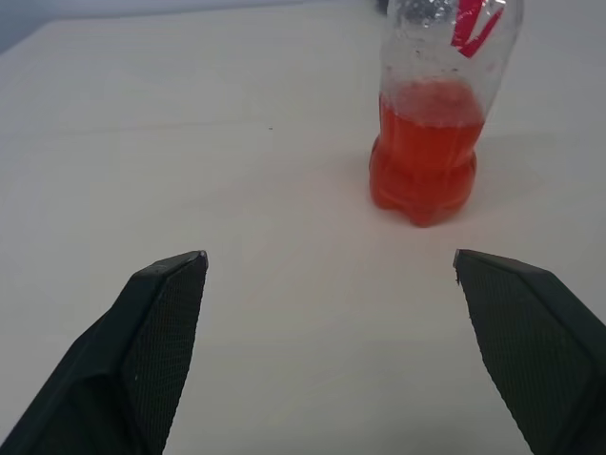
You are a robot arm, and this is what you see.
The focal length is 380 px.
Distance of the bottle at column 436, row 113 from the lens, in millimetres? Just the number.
183
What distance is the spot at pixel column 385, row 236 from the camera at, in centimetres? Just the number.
22.8
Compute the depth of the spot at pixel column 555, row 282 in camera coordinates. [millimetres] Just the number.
73
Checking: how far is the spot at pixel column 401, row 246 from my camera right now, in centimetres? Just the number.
22.0
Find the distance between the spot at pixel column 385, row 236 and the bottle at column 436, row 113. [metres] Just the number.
0.077
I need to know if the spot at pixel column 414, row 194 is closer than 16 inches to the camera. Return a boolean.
True
